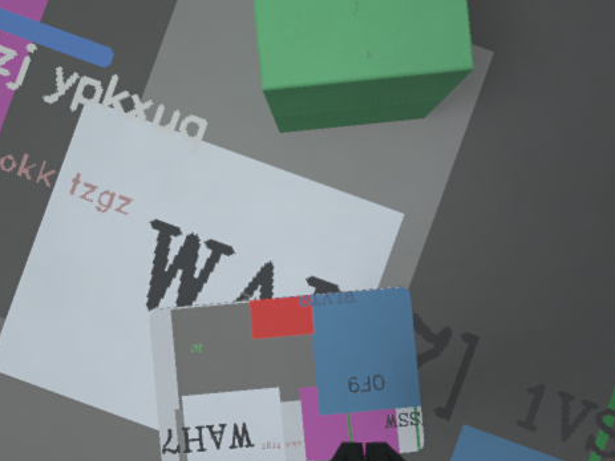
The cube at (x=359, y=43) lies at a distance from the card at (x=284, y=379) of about 104 mm.
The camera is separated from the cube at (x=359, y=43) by 100 mm.
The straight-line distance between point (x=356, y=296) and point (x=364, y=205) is 30 mm.
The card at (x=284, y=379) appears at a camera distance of 148 mm.
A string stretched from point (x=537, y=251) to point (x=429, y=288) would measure 37 mm.
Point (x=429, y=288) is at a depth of 148 mm.
